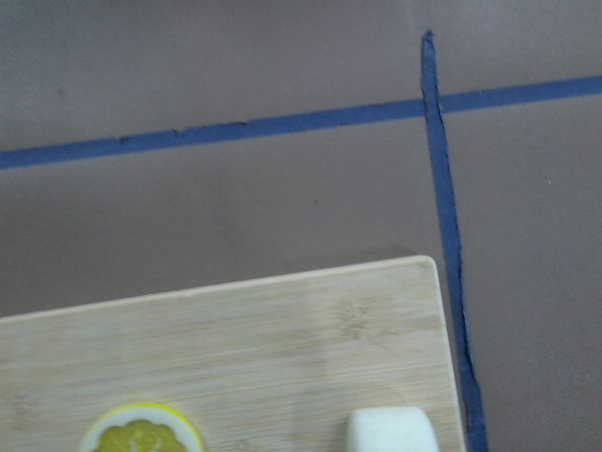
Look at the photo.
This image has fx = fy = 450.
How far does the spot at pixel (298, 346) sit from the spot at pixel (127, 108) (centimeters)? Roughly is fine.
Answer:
15 cm.
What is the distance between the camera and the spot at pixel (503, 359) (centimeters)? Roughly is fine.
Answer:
23 cm.
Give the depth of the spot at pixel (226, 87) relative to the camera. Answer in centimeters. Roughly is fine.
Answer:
24 cm.
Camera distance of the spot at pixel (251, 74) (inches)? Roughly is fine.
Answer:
9 in.
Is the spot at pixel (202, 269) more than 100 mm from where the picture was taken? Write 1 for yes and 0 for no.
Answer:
1
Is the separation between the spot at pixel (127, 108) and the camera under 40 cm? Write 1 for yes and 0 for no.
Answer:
1
